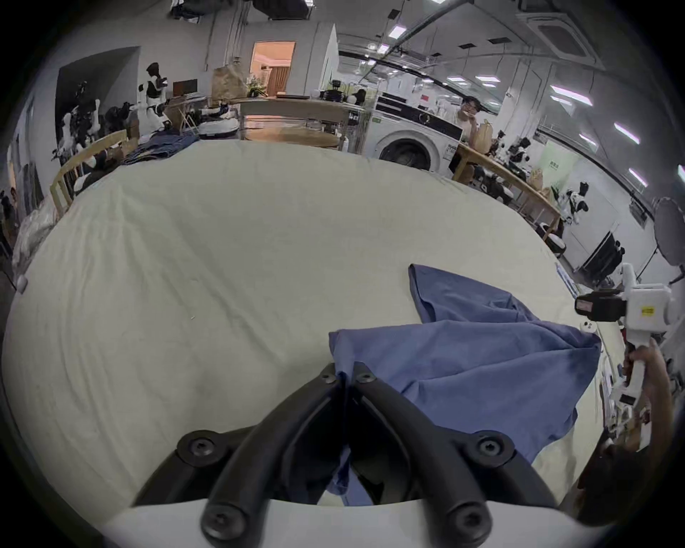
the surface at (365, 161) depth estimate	65.6 cm
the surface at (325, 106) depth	92.8 cm
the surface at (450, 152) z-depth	102.9 cm
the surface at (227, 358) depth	15.7 cm
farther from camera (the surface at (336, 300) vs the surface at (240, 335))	The surface at (336, 300)
